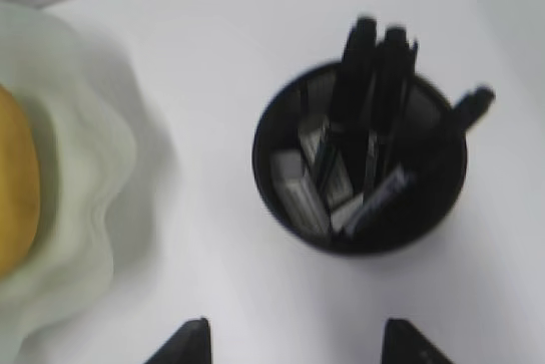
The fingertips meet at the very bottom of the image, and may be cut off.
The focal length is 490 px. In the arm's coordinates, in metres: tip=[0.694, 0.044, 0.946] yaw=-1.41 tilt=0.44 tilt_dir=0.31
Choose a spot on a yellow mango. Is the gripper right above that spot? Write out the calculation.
Yellow mango: pixel (0, 159)
Going straight down, the gripper lands at: (308, 297)
Error right in the image ≈ -0.160 m
Error up in the image ≈ 0.071 m
Image right, in the arm's axes = (cos(yaw), sin(yaw)) = (cos(-1.41), sin(-1.41)) = (0.160, -0.987)
Image up, in the arm's axes = (-sin(yaw), cos(yaw)) = (0.987, 0.160)
Move = error right × image right + error up × image up = -0.160 × (0.160, -0.987) + 0.071 × (0.987, 0.160) = (0.044, 0.169) m
New position = tip + move = (0.694, 0.044) + (0.044, 0.169) = (0.738, 0.213) m
Distance to move = √(0.044² + 0.169²) = 0.175 m
Lined up (within 0.02 m)? 0.175 ≥ 0.02, so no
